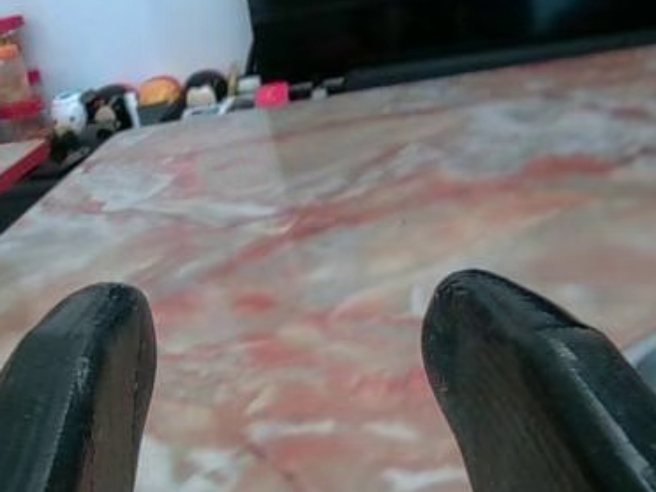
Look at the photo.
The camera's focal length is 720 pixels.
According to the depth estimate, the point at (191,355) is 15in from the camera.
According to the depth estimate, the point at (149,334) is 4in from the camera.
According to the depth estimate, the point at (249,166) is 27in from the camera.
